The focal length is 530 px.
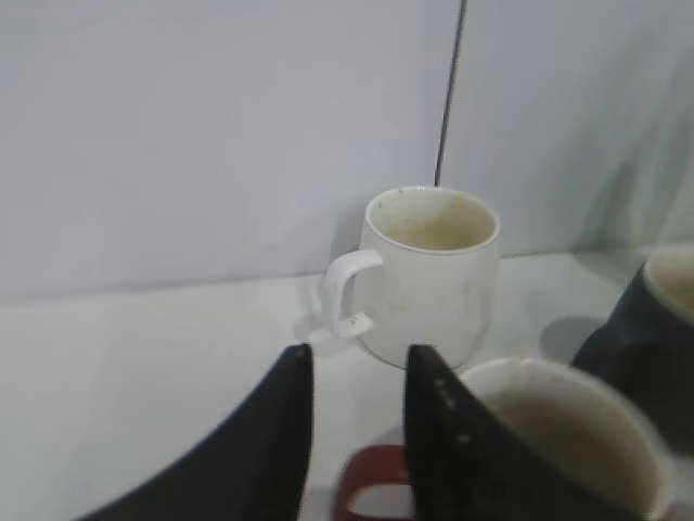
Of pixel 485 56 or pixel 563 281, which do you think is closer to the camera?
pixel 485 56

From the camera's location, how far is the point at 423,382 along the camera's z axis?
9.8cm

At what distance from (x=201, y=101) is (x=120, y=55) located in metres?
0.049

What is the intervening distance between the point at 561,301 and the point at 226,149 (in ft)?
0.861

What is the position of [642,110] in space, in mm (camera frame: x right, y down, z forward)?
(217, -97, 396)

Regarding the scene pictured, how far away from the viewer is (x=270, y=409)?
8.8 cm

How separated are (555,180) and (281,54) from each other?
9.07 inches

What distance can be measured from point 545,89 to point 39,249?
1.175 feet

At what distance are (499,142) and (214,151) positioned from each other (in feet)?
0.656

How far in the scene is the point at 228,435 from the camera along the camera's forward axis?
8.1 cm

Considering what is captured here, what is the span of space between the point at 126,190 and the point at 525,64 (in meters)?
0.275

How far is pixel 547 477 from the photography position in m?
0.070

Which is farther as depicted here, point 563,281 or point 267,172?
point 563,281

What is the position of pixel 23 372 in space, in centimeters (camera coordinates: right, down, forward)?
(-19.2, 7.7, 31.9)

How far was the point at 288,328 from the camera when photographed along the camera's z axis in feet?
1.173

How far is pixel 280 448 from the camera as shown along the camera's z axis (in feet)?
0.256

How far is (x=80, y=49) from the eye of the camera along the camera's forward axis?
30.0cm

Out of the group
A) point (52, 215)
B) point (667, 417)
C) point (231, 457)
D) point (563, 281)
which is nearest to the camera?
point (231, 457)

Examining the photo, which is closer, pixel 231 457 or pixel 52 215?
pixel 231 457

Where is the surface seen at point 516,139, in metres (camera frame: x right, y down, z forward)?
(0.123, -0.074, 0.387)

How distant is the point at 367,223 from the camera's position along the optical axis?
0.310 metres

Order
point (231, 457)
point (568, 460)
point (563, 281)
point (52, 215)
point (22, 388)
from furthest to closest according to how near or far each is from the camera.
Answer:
point (563, 281), point (52, 215), point (22, 388), point (568, 460), point (231, 457)

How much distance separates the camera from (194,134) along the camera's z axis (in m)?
0.337
